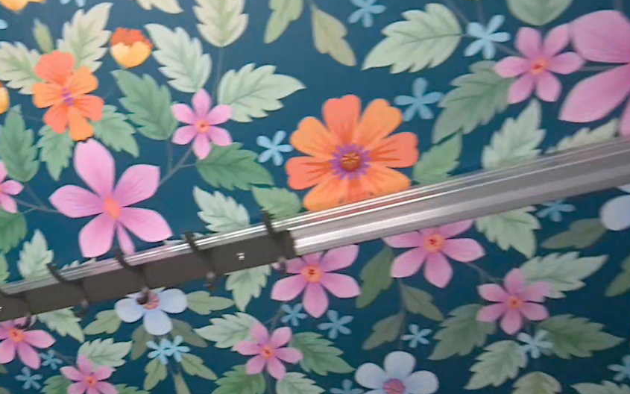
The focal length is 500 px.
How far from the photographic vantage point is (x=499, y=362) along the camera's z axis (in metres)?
0.567

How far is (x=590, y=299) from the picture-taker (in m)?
0.546

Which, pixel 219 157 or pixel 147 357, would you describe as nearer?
pixel 219 157

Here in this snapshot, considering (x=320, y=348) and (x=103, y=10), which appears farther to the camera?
(x=320, y=348)

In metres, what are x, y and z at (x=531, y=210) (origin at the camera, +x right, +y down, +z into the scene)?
(0.182, 0.013, 0.511)

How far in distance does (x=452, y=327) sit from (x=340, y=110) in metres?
0.240

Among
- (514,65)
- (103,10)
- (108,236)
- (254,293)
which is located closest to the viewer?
(103,10)

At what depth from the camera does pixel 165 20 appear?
0.430 metres

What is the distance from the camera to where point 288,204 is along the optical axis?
1.630ft

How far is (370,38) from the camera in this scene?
1.468 feet

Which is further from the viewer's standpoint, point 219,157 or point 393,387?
point 393,387

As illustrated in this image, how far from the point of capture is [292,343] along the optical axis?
0.556 m

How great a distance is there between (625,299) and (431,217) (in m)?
0.200

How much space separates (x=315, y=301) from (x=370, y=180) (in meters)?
0.133

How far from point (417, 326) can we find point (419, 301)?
0.027 meters

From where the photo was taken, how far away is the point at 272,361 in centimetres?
56.3

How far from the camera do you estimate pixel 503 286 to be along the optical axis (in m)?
0.538

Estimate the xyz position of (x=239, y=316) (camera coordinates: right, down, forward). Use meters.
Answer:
(-0.083, 0.123, 0.544)

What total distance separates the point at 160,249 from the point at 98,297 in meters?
0.089

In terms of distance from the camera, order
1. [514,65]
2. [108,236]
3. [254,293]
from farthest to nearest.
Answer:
[254,293], [108,236], [514,65]

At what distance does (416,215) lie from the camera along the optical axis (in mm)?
486

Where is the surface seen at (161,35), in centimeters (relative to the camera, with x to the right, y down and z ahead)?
(-13.7, -13.5, 43.4)

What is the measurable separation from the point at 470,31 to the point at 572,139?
0.124 metres
